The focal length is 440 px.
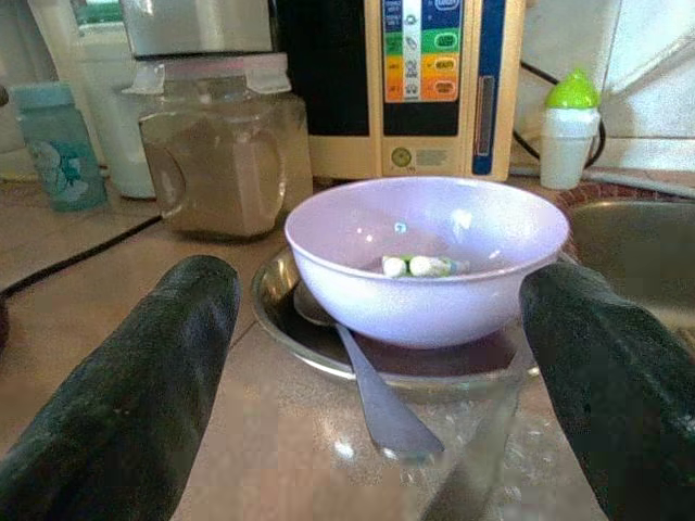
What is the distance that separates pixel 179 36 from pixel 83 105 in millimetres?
242

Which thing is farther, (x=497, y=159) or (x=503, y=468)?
(x=497, y=159)

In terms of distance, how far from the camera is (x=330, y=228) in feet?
0.884

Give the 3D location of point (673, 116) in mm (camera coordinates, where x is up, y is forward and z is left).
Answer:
(157, 473, -349)

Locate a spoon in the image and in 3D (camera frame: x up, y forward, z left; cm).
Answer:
(375, 396), at (-4.8, 15.5, -0.8)

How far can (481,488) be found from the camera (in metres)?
0.162

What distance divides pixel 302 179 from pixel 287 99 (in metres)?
0.070

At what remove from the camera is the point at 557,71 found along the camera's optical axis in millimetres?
489

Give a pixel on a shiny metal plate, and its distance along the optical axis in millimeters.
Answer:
(326, 341), 223 millimeters

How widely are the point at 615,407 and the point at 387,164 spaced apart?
0.382 meters

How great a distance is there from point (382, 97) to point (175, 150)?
0.190 metres

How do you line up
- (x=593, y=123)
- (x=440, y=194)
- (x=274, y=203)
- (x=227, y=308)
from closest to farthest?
(x=227, y=308) → (x=440, y=194) → (x=274, y=203) → (x=593, y=123)

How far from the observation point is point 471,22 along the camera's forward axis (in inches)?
14.12

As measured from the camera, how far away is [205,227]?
14.21 inches

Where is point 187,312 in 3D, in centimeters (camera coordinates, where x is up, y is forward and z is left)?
(-0.9, 7.8, 2.9)

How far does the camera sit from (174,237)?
385 mm

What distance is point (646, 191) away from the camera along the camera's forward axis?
447mm

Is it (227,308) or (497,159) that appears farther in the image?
(497,159)

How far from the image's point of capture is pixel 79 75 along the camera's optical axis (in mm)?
440
